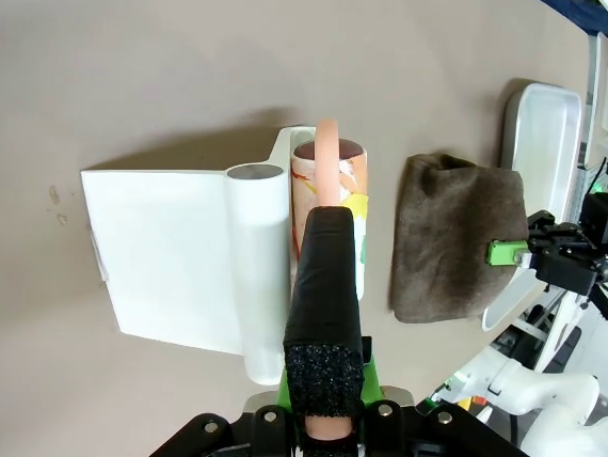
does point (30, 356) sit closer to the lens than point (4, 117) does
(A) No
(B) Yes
(A)
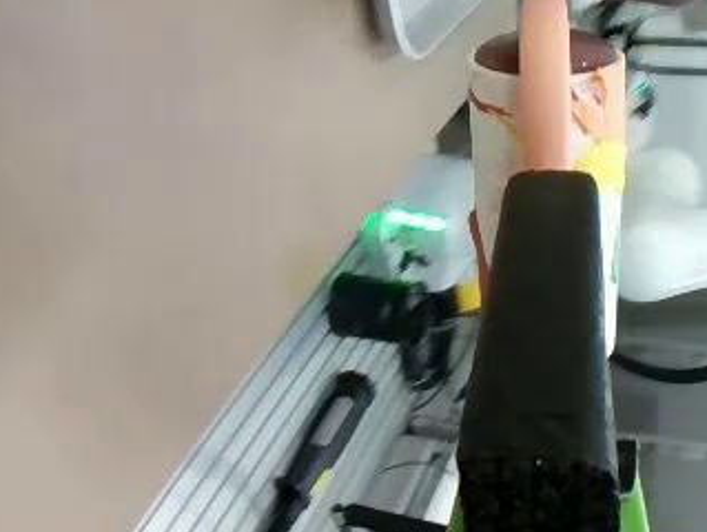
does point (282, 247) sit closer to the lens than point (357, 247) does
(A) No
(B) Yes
(B)
